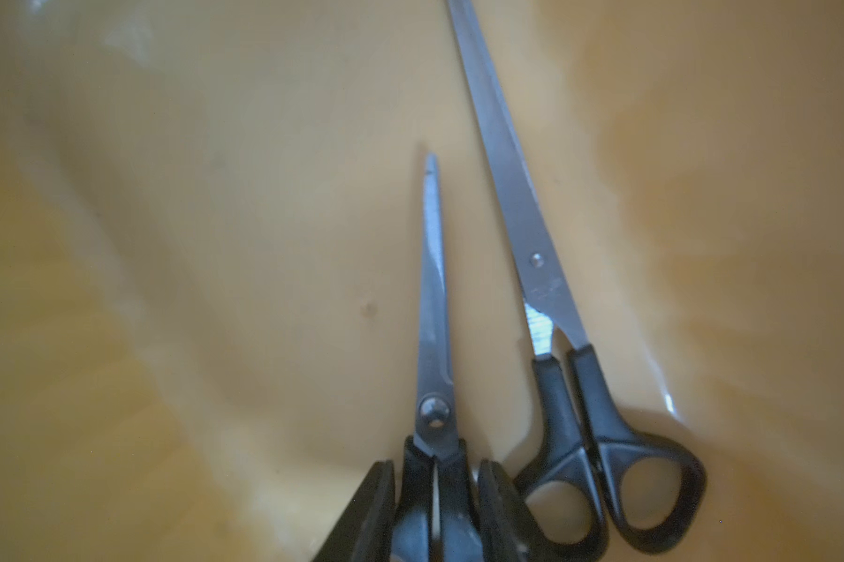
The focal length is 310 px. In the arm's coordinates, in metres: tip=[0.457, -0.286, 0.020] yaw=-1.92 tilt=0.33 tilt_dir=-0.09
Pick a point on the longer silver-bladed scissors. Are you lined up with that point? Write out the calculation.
Longer silver-bladed scissors: at (525, 228)
Spot straight below the gripper: (440, 469)
Offset right in the picture: about 0.023 m
Offset up in the picture: about 0.067 m
Picture right, in the arm's axes = (cos(yaw), sin(yaw)) = (cos(-1.92), sin(-1.92)) = (-0.342, -0.940)
Picture up, in the arm's axes = (-sin(yaw), cos(yaw)) = (0.940, -0.342)
Move = offset right * picture right + offset up * picture up = 0.023 * (-0.342, -0.940) + 0.067 * (0.940, -0.342) = (0.055, -0.045) m
Goal = tip + move = (0.457, -0.286) + (0.055, -0.045) = (0.512, -0.331) m
Distance to move = sqrt(0.055^2 + (-0.045)^2) = 0.071 m
Lined up (within 0.02 m)? 0.071 >= 0.02, so no
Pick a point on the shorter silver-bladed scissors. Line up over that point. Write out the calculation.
Shorter silver-bladed scissors: at (435, 316)
Spot straight below the gripper: (440, 469)
Offset right in the picture: about -0.001 m
Offset up in the picture: about 0.046 m
Picture right, in the arm's axes = (cos(yaw), sin(yaw)) = (cos(-1.92), sin(-1.92)) = (-0.342, -0.940)
Picture up, in the arm's axes = (-sin(yaw), cos(yaw)) = (0.940, -0.342)
Move = offset right * picture right + offset up * picture up = -0.001 * (-0.342, -0.940) + 0.046 * (0.940, -0.342) = (0.044, -0.015) m
Goal = tip + move = (0.457, -0.286) + (0.044, -0.015) = (0.501, -0.301) m
Distance to move = sqrt(0.044^2 + (-0.015)^2) = 0.046 m
Lined up before the move (within 0.02 m)? 0.046 >= 0.02, so no
